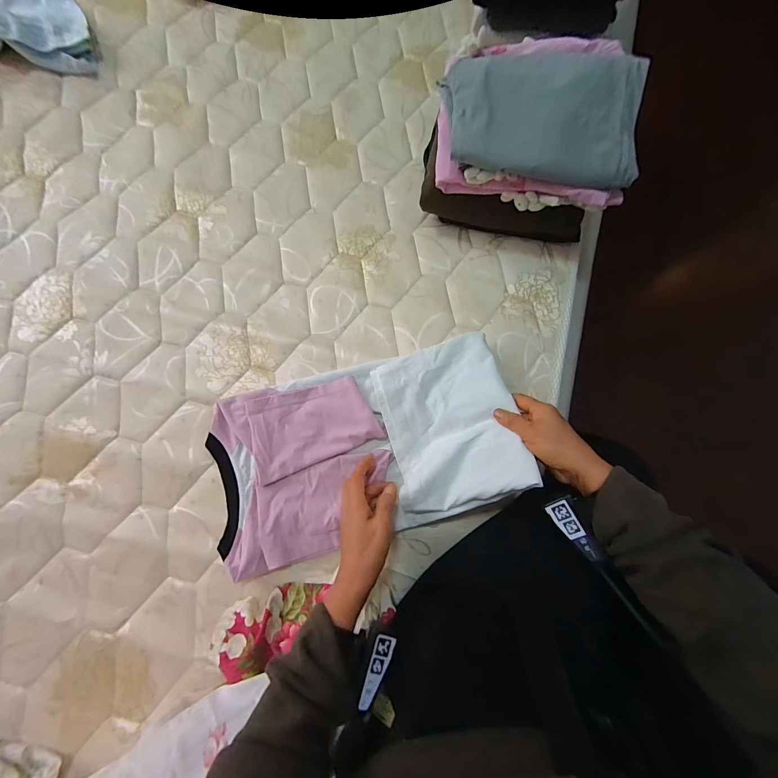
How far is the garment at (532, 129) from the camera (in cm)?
44.9
